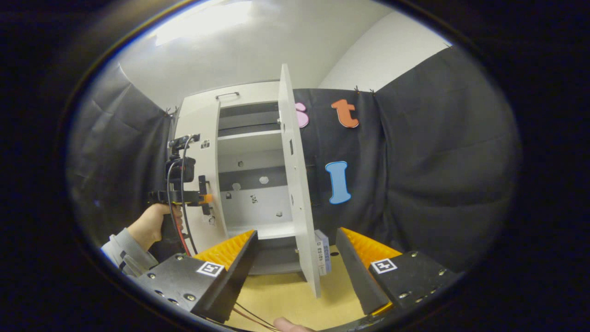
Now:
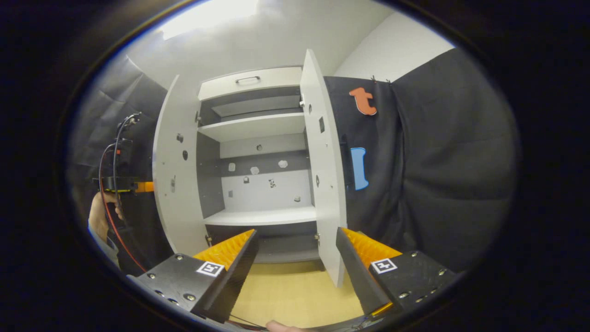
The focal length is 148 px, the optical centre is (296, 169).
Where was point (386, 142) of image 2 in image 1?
[368, 154]
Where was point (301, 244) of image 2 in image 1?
[284, 257]
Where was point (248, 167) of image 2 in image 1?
[230, 183]
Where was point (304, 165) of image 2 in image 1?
[284, 181]
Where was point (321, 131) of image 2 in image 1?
[292, 153]
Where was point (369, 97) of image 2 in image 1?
[352, 108]
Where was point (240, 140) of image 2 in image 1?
[222, 156]
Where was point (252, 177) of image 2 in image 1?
[234, 193]
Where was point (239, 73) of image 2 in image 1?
[220, 88]
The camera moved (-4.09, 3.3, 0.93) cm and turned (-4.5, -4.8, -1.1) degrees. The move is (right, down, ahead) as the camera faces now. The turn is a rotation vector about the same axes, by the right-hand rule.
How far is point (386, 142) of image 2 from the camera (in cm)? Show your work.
Match in image 1: (368, 154)
Lens distortion: too large to triangulate
Depth by eye: about 89.7 cm
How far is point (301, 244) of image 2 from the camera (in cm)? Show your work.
Match in image 1: (284, 257)
Lens distortion: too large to triangulate
Depth by eye: about 77.1 cm
